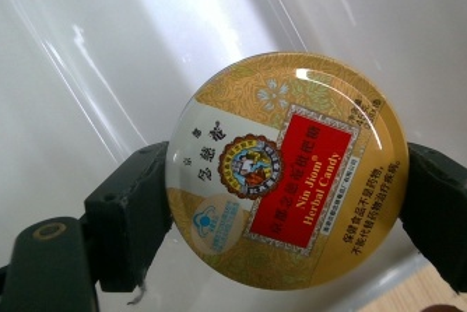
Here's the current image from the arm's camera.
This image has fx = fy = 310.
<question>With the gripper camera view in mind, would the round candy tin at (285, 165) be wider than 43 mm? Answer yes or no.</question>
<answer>yes</answer>
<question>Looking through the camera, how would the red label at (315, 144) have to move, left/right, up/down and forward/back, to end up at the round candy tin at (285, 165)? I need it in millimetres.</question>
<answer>left: 7 mm; down: 5 mm; forward: 1 mm</answer>
